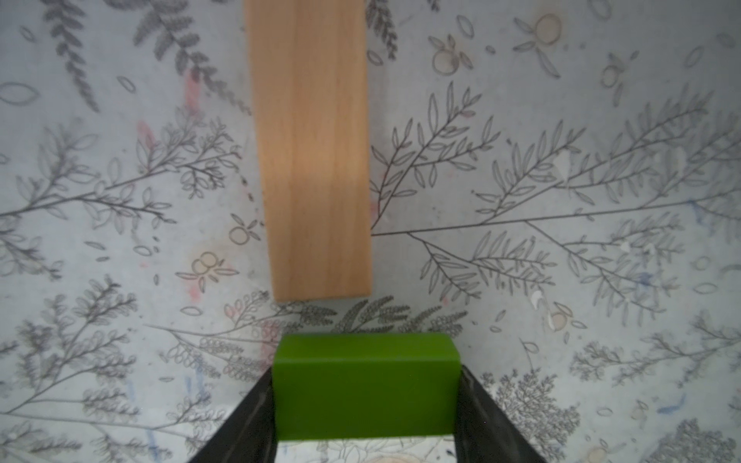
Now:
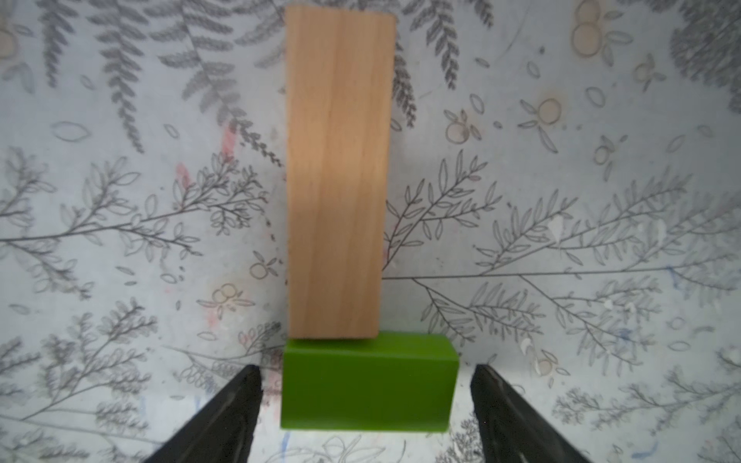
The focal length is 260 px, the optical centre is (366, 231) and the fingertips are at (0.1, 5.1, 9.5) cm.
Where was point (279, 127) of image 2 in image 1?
[246, 71]
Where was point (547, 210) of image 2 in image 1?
[551, 145]
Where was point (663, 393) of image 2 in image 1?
[689, 340]
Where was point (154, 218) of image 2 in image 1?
[119, 185]
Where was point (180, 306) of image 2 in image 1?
[158, 281]
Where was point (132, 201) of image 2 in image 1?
[93, 167]
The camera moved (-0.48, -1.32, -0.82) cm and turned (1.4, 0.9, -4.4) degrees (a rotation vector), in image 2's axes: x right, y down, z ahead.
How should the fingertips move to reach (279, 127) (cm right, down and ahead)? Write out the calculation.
In image 1: (246, 71)
Lens distortion: small
Corrected for the turn = (246, 71) rotated by (-1.4, -0.9, 4.4) degrees = (255, 70)
Shift in y = 70 − 127 = -57 px
Pixels from centre = 70 − 231 = -161 px
Depth = (focal length × move down − pixels from centre × move ahead) ÷ shift = (260 × (-1.32) − (-161) × (-0.82)) ÷ (-57) = (-343.2 − 132.02) ÷ (-57) = -475.22 ÷ (-57) = 8.3 cm
Right of the camera ≈ -2.8 cm
Down from the camera ≈ -3.1 cm
From the fingertips = (right, down, depth) − fingertips = (-2.8, -3.1, 8.3) − (0.1, 5.1, 9.5) = (-2.9, -8.2, -1.2) cm
Between the fingers? no
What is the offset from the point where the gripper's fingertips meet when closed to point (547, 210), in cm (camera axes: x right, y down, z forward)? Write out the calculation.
In image 1: (551, 145)
Lens distortion: small
Corrected for the turn = (551, 145) rotated by (-1.4, -0.9, 4.4) degrees = (549, 167)
Shift in y = 167 − 210 = -43 px
Pixels from centre = 167 − 231 = -64 px
Depth = (focal length × move down − pixels from centre × move ahead) ÷ shift = (260 × (-1.32) − (-64) × (-0.82)) ÷ (-43) = (-343.2 − 52.48) ÷ (-43) = -395.68 ÷ (-43) = 9.2 cm
Right of the camera = (x − centre x) × depth ÷ focal length = (547 − 366) × 9.2 ÷ 260 = 6.4 cm
Down from the camera = (y − centre y) × depth ÷ focal length = (210 − 231) × 9.2 ÷ 260 = -0.7 cm
From the fingertips = (right, down, depth) − fingertips = (6.4, -0.7, 9.2) − (0.1, 5.1, 9.5) = (6.3, -5.8, -0.3) cm
Between the fingers? no
